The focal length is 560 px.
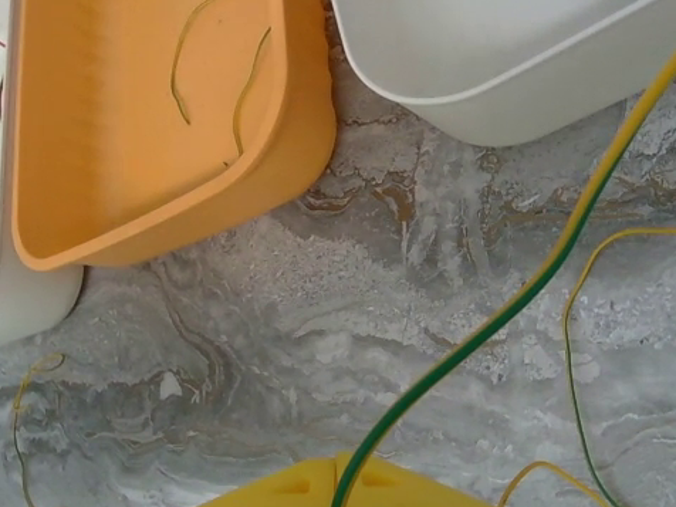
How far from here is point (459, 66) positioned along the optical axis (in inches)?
11.01

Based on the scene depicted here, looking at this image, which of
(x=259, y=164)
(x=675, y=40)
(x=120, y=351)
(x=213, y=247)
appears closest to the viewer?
(x=675, y=40)

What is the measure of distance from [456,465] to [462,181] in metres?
0.134

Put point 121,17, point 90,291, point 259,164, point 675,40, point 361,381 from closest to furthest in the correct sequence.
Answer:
point 675,40 < point 259,164 < point 361,381 < point 90,291 < point 121,17

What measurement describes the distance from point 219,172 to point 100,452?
0.722 ft

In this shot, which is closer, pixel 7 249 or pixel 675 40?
pixel 675 40

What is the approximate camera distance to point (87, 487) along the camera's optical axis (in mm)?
393

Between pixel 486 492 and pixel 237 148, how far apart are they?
0.249m

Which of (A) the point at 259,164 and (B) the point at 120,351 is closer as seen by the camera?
(A) the point at 259,164

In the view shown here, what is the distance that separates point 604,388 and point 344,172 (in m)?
0.172

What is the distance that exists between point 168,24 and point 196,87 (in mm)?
74

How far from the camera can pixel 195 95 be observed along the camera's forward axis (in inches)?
15.61

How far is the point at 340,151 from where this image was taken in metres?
0.319

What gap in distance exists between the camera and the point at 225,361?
0.340 m

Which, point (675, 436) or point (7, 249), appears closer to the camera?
point (675, 436)

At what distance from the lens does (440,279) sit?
0.885 ft

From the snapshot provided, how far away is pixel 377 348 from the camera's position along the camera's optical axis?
28.2 cm

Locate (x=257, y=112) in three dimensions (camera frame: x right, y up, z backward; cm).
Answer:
(-5.2, 9.0, -35.8)

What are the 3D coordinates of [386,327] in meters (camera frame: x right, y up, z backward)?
(0.025, -0.038, -0.281)

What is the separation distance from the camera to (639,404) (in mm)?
213

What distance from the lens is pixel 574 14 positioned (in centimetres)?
25.3

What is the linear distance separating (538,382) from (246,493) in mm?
189

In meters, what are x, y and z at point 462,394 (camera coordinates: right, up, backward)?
(0.057, -0.065, -0.253)
